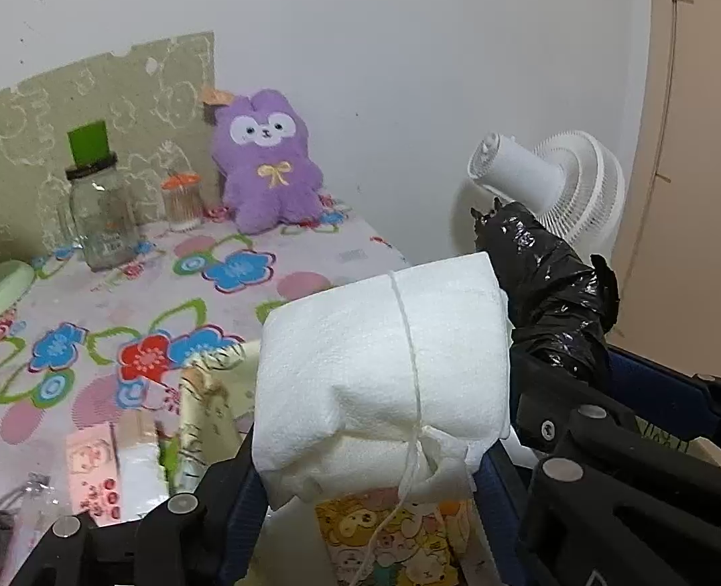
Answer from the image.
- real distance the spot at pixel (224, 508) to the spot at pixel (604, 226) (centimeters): 67
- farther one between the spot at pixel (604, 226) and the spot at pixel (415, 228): spot at pixel (415, 228)
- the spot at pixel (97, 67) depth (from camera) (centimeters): 44
